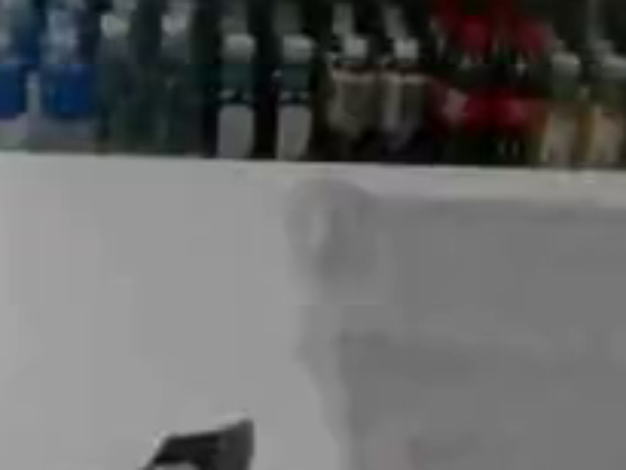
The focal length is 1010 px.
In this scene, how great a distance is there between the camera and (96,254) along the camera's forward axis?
441 mm

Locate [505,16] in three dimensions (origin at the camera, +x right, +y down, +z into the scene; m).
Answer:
(0.258, -0.292, 1.325)

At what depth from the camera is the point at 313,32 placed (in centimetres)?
134.6

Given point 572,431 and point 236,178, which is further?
point 236,178

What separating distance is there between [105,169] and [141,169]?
1.8cm

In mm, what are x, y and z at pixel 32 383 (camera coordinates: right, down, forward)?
(-99, 52, 367)

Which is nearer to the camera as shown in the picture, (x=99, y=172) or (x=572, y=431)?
(x=572, y=431)

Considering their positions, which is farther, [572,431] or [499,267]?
[499,267]

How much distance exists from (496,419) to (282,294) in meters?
0.107

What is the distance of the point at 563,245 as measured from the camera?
47.3 centimetres

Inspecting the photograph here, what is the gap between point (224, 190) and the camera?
0.496 m

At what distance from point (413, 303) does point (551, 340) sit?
0.059m

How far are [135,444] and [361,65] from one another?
985 millimetres

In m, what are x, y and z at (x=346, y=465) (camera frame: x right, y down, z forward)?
(0.012, 0.077, 0.342)

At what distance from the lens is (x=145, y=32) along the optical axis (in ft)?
4.120

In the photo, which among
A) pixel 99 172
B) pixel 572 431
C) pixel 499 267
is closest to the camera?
pixel 572 431

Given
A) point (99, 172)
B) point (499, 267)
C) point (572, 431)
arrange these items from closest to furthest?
point (572, 431)
point (499, 267)
point (99, 172)

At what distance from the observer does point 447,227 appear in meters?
0.482

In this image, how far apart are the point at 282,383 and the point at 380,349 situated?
44mm

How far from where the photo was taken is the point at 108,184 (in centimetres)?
49.3

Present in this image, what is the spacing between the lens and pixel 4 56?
1.245m

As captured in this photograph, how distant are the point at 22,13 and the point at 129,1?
14.6cm

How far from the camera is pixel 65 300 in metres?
0.412
